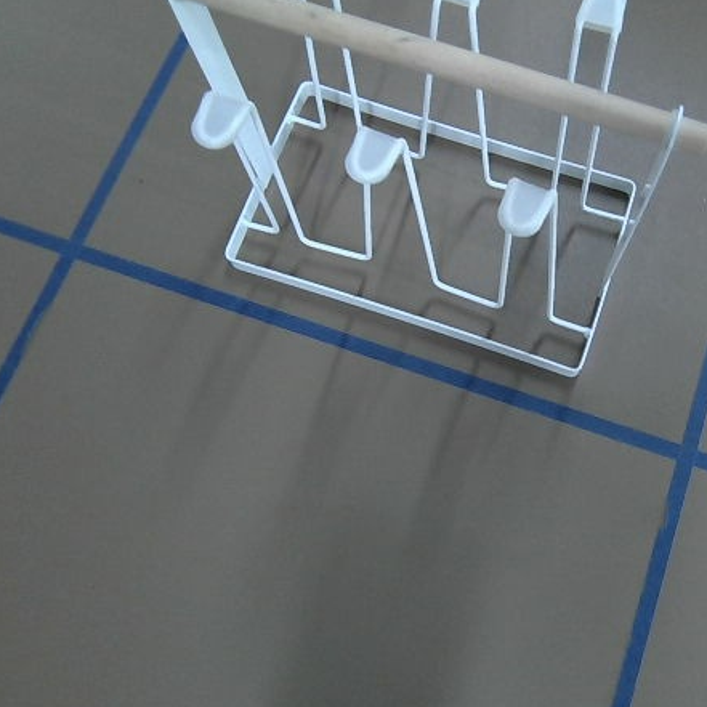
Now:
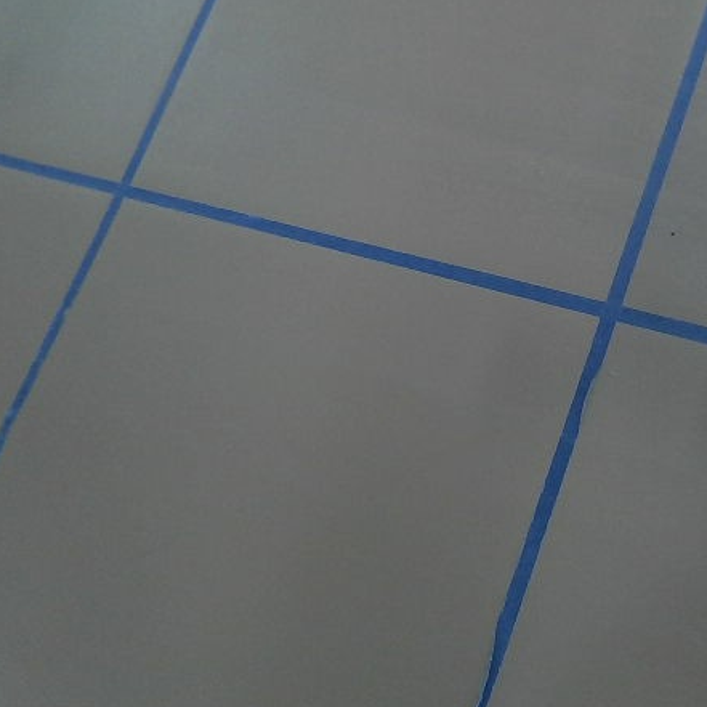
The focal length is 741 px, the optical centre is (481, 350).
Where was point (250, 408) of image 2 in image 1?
out of view
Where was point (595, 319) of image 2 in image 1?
[56, 255]
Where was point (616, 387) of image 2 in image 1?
[63, 320]
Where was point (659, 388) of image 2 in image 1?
[102, 323]
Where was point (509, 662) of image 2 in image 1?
out of view
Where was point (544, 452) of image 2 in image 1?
out of view
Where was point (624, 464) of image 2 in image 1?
[57, 391]
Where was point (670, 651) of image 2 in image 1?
[69, 561]
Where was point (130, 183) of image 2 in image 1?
out of view
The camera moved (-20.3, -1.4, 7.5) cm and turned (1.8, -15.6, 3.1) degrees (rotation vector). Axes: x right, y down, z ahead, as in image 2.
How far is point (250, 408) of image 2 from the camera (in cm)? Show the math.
Same point in image 1: out of view, so can't triangulate
Depth by eye ~ 48.9 cm
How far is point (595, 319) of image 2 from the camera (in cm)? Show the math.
Same point in image 1: (56, 255)
Lens distortion: small
Corrected for the turn = (56, 255) rotated by (-1.8, 15.6, -3.1) degrees = (290, 303)
Shift in x = 290 - 595 = -305 px
Pixels from centre = 290 - 481 = -191 px
Depth = (focal length * move right - pixels from centre * move ahead) / shift = (741 * (-20.3) - (-191) * 7.5) / (-305) = (-15042.3 - (-1432.5)) / (-305) = -13609.8 / (-305) = 44.6 cm
